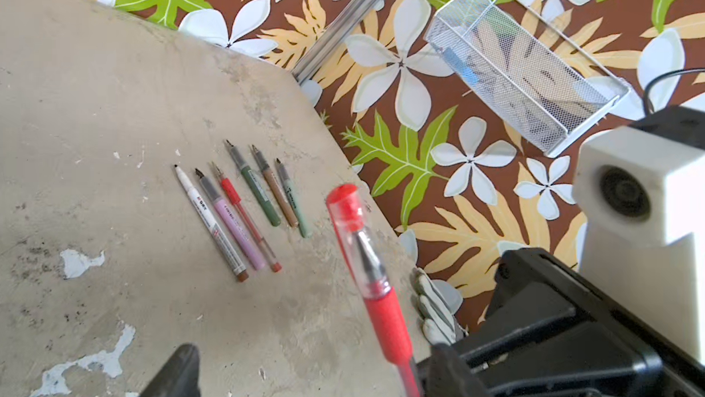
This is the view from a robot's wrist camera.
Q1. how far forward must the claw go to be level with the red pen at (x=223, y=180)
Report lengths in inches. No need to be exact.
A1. about 12 in

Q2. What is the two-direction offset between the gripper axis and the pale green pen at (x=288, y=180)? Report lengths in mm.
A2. left 36 mm, then down 189 mm

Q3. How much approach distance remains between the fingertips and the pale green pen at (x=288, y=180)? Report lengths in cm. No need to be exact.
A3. about 40 cm

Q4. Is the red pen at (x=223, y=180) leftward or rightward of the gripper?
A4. left

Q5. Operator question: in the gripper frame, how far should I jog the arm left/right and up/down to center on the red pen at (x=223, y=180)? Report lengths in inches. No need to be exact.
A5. left 4 in, then down 5 in

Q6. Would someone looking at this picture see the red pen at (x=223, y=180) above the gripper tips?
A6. yes

